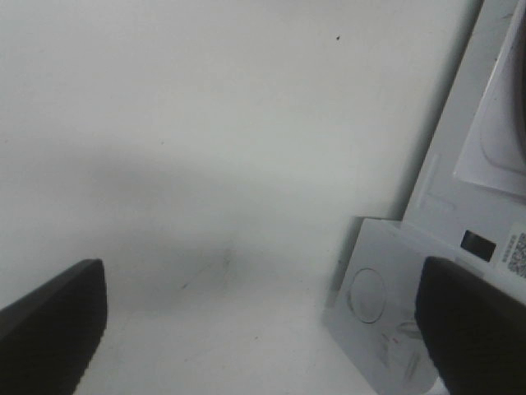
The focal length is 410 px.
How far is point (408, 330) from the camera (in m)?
0.232
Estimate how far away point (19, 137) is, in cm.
22.5
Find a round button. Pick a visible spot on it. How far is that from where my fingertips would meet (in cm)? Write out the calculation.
Where the fingertips would meet: at (263, 288), depth ≈ 12.0 cm
Round button: at (366, 296), depth ≈ 28.3 cm
Ahead = object depth − fingertip depth = 28.3 − 12.0 = 16.3 cm
Right of the fingertips ≈ 7.1 cm
Down from the fingertips ≈ 4.7 cm
Total distance = √(ahead² + right² + down²) = √(16.3² + 7.1² + 4.7²) = 18.4 cm
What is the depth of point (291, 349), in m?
0.333
